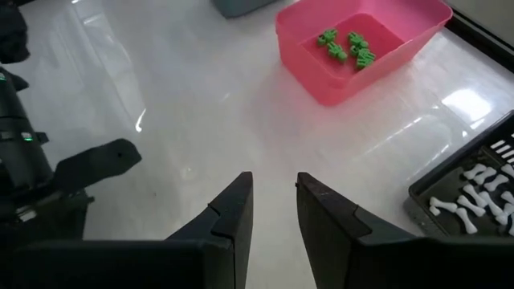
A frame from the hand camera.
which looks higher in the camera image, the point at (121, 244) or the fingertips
the fingertips
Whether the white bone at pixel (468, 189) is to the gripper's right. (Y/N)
Y
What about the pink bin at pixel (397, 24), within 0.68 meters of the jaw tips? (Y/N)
Y
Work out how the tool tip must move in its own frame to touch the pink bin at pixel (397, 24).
right 0.190 meters, up 0.087 meters, forward 0.312 meters
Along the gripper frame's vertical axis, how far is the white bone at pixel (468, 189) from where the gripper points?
down 0.085 meters
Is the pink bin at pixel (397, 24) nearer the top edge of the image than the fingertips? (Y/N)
Y
